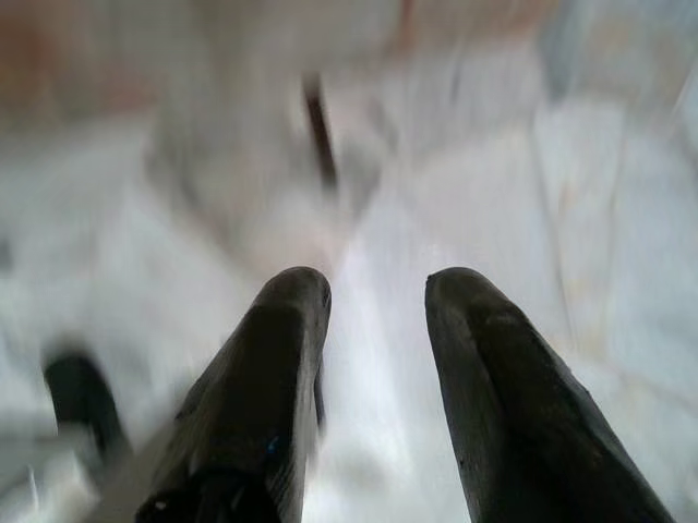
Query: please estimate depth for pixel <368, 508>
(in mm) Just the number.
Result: 646
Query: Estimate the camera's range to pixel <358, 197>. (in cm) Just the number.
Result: 64.7
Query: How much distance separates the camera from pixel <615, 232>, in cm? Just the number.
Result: 69.0
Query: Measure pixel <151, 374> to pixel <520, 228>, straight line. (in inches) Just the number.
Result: 22.9
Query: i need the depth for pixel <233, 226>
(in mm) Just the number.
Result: 636
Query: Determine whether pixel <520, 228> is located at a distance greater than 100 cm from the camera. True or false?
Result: false
